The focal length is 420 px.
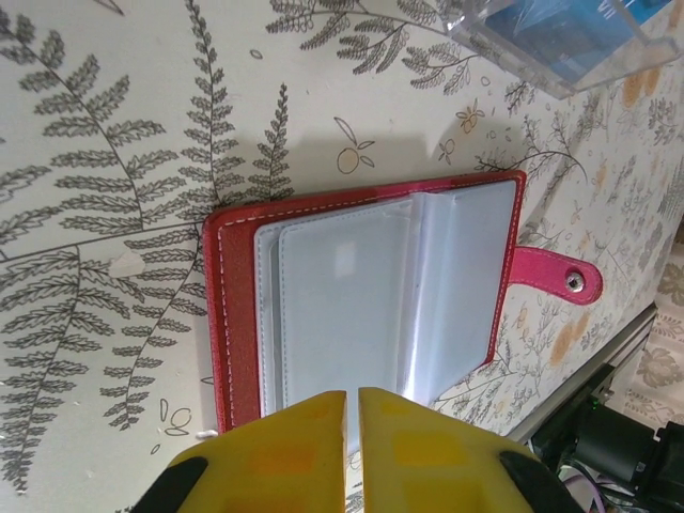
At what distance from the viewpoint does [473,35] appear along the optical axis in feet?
0.47

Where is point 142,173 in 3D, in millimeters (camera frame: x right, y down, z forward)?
(-44, -18, 89)

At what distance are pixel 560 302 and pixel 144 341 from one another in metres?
0.29

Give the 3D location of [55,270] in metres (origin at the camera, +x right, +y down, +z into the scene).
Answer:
(-0.059, 0.003, 0.083)

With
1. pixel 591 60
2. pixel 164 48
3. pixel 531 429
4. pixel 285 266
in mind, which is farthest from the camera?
pixel 531 429

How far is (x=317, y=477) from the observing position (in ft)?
0.19

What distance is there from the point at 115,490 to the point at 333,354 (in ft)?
0.23

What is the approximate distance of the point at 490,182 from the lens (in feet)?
0.58

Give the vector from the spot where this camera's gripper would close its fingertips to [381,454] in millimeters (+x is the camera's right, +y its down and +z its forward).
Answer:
(4, -4, -30)

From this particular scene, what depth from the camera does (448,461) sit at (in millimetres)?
68

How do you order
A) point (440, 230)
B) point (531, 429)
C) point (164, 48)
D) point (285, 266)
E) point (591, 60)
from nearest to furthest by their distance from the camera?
point (164, 48) → point (285, 266) → point (440, 230) → point (591, 60) → point (531, 429)

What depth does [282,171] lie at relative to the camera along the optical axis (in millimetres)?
113

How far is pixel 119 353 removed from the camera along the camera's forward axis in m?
0.10

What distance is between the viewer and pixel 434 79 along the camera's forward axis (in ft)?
0.47

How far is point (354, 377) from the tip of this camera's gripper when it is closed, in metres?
0.05

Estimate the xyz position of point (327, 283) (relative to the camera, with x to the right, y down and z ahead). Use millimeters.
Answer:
(-5, 8, 124)

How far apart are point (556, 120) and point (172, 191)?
20.0cm

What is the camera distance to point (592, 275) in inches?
7.57

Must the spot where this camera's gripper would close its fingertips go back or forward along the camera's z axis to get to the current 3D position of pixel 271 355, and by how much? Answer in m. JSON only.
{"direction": "forward", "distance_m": 0.023}

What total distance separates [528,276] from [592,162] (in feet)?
0.35

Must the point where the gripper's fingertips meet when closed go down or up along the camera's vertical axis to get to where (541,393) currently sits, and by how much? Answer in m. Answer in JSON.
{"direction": "down", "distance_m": 0.079}

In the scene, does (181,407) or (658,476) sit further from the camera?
(658,476)

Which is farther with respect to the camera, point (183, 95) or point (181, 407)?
point (181, 407)

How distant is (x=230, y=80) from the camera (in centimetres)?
9.6

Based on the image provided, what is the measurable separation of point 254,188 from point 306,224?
1.6cm

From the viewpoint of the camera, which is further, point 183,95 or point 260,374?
point 260,374

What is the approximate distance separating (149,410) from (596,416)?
436mm
